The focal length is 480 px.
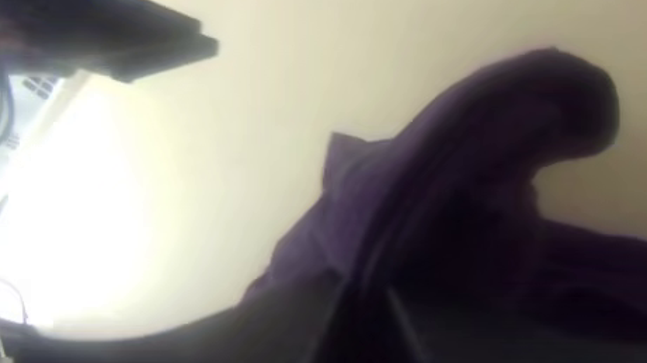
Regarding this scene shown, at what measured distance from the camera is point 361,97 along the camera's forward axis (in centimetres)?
36.6

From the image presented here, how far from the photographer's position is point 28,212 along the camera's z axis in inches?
22.62

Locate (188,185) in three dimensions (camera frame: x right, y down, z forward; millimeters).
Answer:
(-122, 5, 425)

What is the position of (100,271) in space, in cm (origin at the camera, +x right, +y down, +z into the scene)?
(-22.8, 9.3, 44.9)

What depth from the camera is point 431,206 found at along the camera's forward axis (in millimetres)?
91

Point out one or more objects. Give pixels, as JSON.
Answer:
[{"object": "shirt", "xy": [482, 168]}]

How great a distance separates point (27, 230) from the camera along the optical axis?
0.561 metres

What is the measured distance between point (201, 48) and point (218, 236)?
0.181 m

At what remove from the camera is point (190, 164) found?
0.434m

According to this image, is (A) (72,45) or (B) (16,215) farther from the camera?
(B) (16,215)

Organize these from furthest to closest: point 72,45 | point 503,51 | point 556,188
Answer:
point 503,51, point 556,188, point 72,45

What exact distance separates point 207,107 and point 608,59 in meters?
0.351

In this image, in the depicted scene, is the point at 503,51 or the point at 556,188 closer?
the point at 556,188

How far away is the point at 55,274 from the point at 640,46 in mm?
608

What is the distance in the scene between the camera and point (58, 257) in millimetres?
500

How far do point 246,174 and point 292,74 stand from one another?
0.095 m

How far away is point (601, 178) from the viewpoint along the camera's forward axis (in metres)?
0.257

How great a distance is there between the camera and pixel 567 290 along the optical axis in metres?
0.209
